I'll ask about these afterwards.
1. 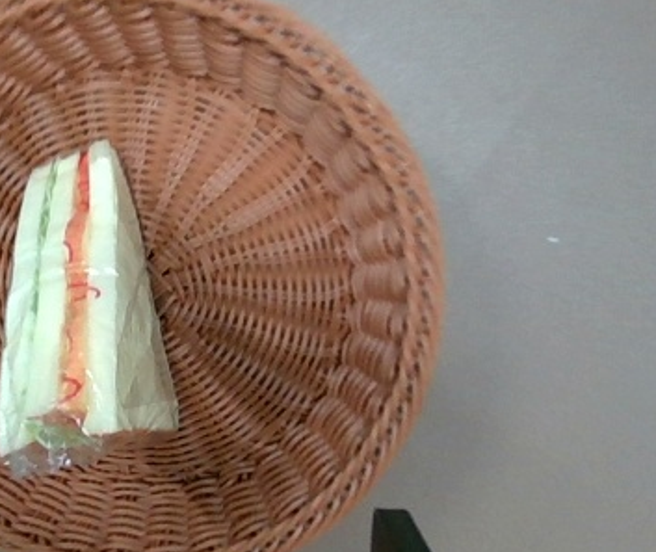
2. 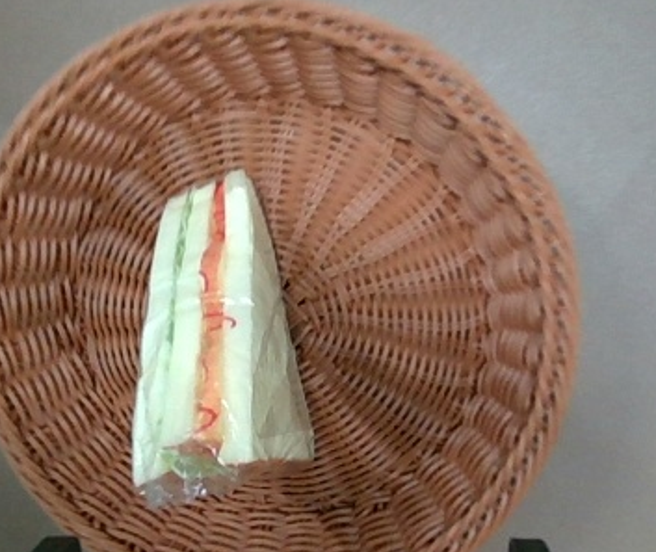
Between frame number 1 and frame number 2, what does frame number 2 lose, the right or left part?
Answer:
right
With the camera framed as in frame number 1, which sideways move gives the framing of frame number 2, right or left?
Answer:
left
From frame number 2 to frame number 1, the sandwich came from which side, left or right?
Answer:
right
